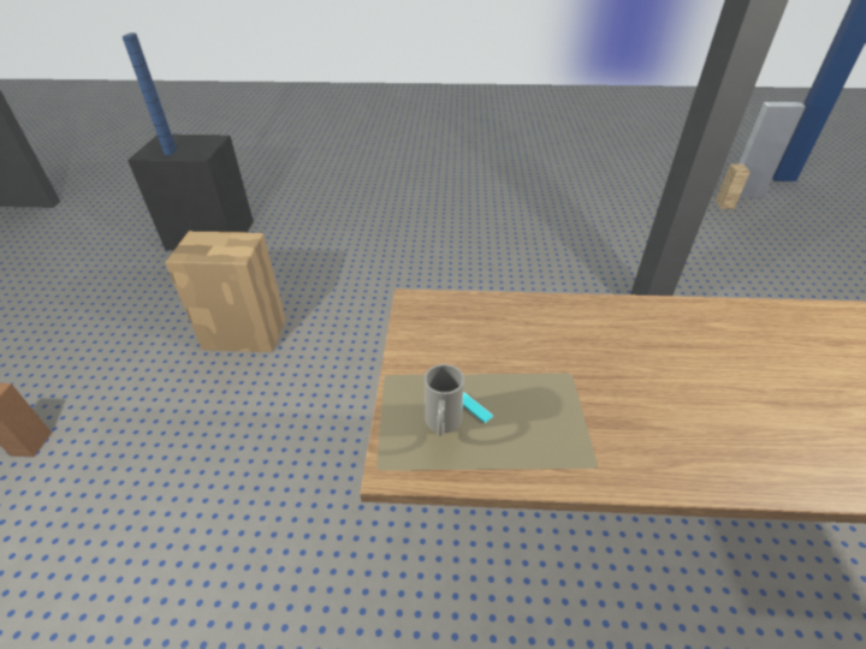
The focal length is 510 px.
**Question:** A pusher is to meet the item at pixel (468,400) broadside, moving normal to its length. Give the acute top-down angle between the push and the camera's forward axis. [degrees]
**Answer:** 48

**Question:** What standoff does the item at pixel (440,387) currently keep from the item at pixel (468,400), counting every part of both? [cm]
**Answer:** 1.3

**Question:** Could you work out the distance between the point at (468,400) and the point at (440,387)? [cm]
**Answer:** 6.7

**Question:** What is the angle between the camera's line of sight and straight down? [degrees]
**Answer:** 48

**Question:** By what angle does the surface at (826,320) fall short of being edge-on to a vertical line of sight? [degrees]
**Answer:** 90

